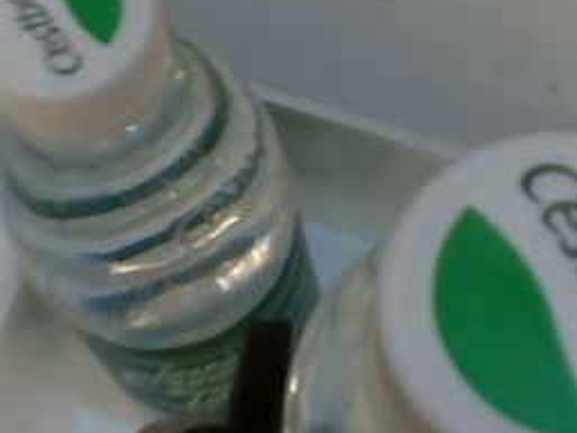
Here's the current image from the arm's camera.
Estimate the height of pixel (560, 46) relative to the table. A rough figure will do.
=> Its height is 0 cm.
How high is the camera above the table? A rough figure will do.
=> The camera is at 37 cm.
